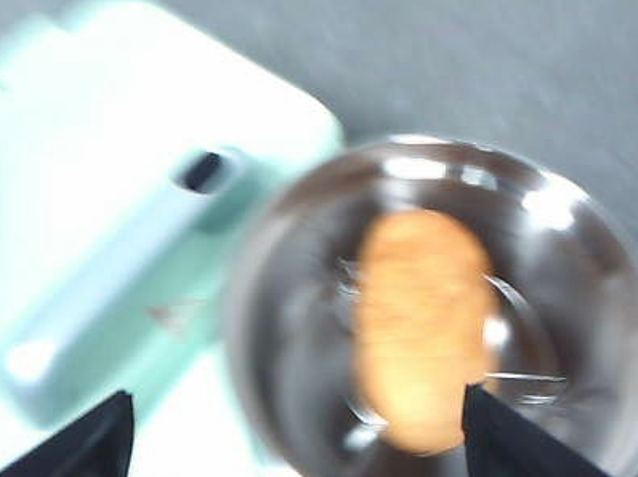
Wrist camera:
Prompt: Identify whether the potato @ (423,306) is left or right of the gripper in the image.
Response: Pretty sure it's right.

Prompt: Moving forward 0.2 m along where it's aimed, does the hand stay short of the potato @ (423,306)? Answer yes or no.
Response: no

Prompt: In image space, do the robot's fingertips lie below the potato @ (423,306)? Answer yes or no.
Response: Yes.

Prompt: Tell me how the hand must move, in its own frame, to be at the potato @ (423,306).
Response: The gripper should go 0.045 m to the right, 0.044 m down and 0.129 m forward.

